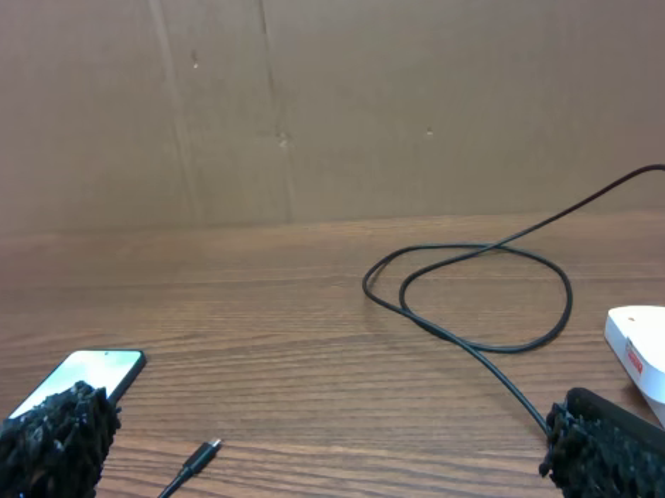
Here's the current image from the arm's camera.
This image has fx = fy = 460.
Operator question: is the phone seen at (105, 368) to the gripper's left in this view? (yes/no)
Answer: yes
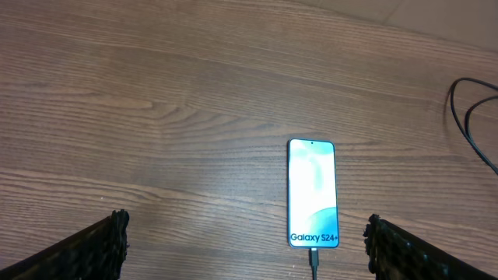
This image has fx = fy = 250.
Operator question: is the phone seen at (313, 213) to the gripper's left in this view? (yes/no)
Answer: no
